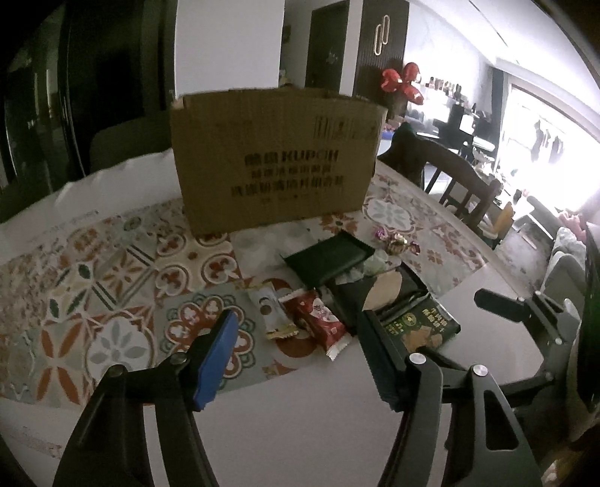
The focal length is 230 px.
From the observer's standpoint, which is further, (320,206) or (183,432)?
(320,206)

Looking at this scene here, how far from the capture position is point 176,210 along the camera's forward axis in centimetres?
29.3

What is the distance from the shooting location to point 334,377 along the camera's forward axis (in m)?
0.154

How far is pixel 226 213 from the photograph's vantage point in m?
0.241

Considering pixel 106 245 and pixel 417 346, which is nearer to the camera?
pixel 417 346

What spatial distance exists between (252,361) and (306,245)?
14.1 centimetres

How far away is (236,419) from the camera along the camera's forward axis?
0.124 m

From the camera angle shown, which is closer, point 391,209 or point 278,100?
point 278,100

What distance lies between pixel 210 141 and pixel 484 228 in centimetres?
177.1

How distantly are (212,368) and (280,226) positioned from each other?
219 mm

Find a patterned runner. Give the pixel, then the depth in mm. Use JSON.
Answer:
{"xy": [113, 270], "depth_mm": 205}

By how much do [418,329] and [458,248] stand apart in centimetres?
18.5

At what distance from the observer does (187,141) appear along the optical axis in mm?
170

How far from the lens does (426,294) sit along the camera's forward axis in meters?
0.201

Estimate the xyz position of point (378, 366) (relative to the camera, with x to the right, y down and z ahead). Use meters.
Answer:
(0.031, 0.043, 0.077)

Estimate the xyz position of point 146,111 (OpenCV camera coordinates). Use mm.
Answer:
(-912, -867, 973)

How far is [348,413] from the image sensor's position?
0.133m

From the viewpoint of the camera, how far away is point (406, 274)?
208 millimetres
